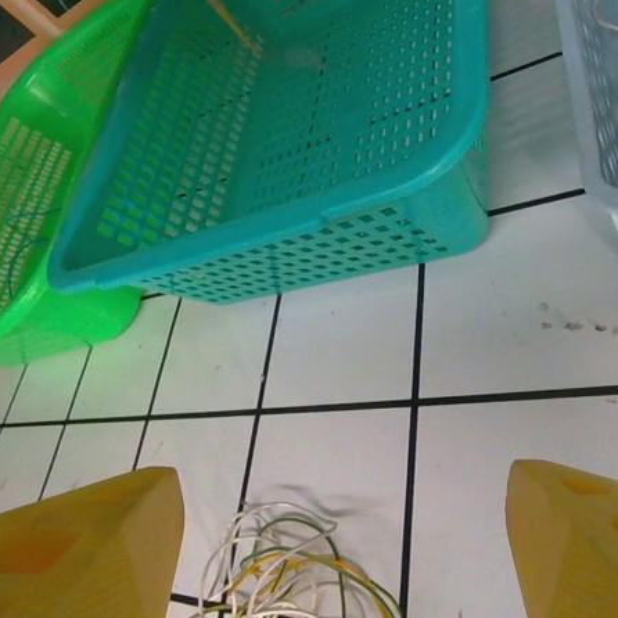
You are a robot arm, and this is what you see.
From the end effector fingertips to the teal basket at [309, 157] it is 13 inches.
